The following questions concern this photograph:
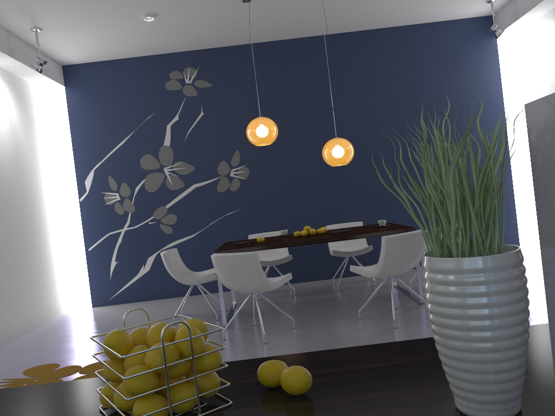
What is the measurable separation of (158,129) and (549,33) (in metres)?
5.35

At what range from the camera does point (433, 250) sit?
750mm

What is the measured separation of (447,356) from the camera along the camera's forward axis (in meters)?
0.72

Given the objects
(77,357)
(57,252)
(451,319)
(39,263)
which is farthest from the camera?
(57,252)

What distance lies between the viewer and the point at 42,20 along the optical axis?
532 cm

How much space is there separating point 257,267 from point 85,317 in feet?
10.8

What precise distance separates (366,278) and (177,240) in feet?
8.97

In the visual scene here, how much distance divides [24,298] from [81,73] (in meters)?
3.23

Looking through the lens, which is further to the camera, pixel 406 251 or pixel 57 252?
pixel 57 252

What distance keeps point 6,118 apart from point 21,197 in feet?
3.17

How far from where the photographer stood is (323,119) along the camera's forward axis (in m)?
6.91

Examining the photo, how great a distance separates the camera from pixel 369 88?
272 inches

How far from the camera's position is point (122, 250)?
6.91 meters

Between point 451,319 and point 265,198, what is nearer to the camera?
point 451,319

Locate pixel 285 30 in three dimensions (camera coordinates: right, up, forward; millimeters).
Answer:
(106, 2411, 6508)

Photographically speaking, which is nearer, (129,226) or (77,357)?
(77,357)

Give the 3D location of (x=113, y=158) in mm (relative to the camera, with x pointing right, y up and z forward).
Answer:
(-2360, 712, 6897)

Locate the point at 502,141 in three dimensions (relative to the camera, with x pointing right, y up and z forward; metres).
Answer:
(0.34, 0.10, 0.72)

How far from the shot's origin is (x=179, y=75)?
22.6 ft

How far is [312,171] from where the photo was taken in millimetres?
6915

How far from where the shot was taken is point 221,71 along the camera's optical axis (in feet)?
22.6

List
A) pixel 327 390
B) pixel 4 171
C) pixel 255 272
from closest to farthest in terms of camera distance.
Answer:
pixel 327 390 < pixel 255 272 < pixel 4 171

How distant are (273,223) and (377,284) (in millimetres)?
1716
